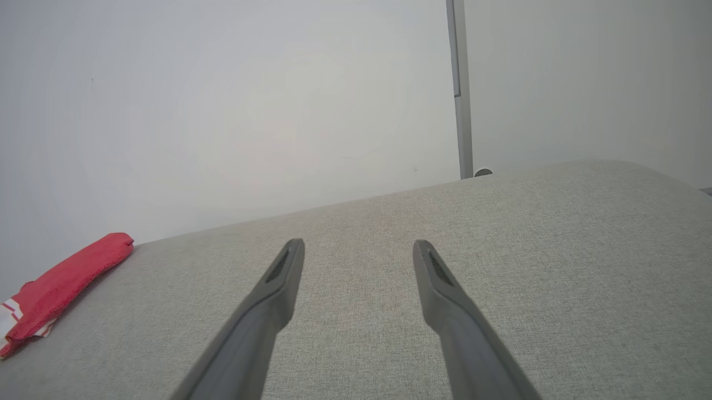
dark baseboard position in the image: Not in view.
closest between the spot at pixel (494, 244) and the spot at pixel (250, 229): spot at pixel (494, 244)
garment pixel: (61, 283)
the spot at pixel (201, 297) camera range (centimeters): 33.2
